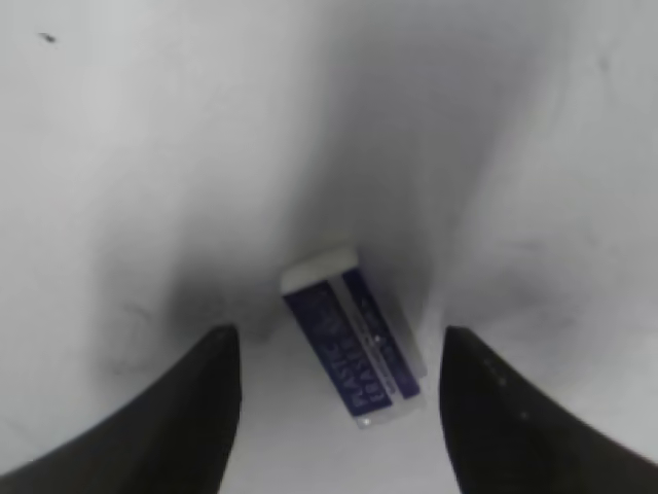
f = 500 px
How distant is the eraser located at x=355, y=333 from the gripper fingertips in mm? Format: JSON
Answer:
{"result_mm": 7}
